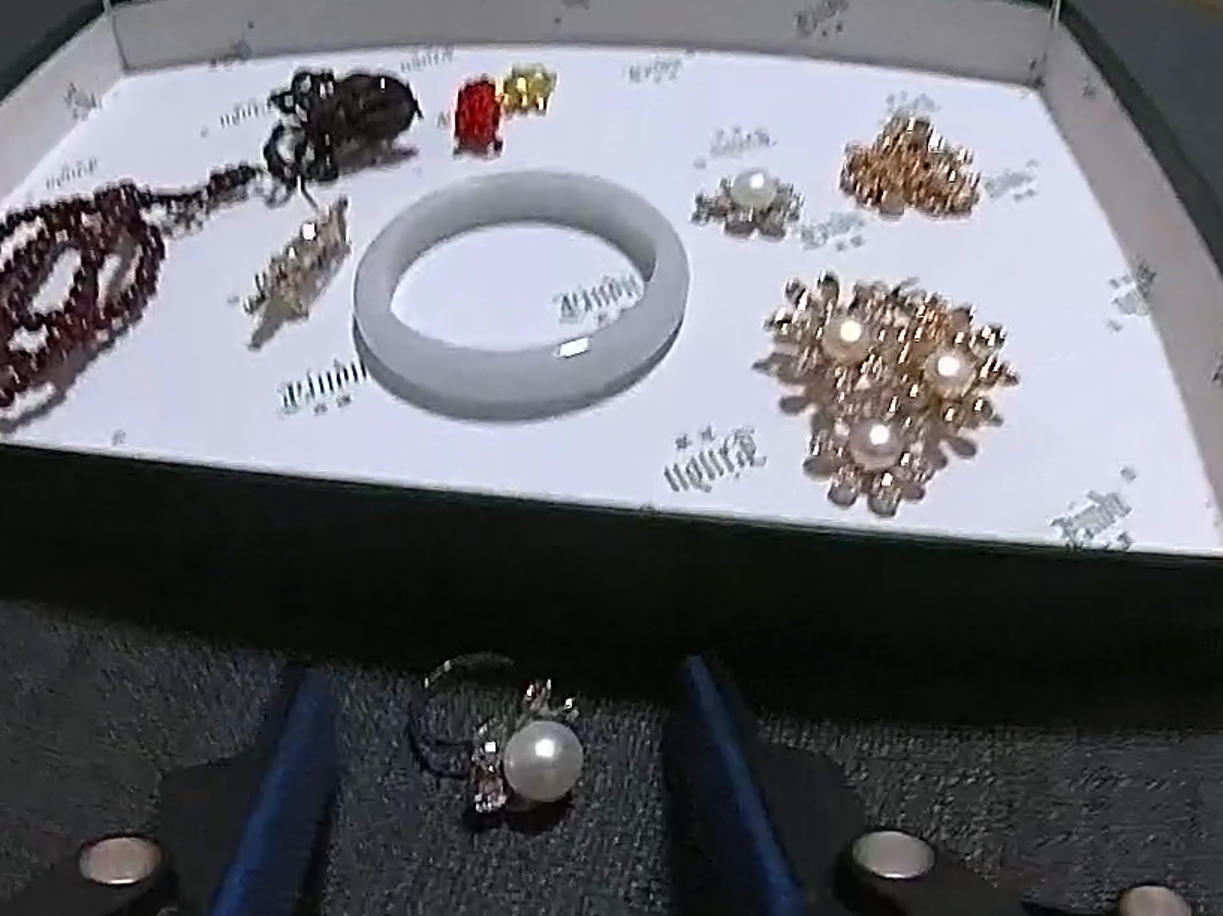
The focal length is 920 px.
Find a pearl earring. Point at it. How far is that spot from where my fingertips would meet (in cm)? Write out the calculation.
Where the fingertips would meet: at (514, 709), depth ~ 12.9 cm
Pearl earring: at (523, 758), depth ~ 11.5 cm
Forward = object depth - fingertip depth = 11.5 - 12.9 = -1.4 cm
Right of the fingertips ~ 0.1 cm
Down from the fingertips ~ 0.3 cm
Distance = sqrt(forward**2 + right**2 + down**2) = sqrt((-1.4)**2 + 0.1**2 + 0.3**2) = 1.4 cm
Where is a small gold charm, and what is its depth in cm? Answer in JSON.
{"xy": [897, 169], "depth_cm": 20.5}
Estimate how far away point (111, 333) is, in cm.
19.9
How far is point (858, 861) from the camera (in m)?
0.073
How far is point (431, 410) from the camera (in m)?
0.172
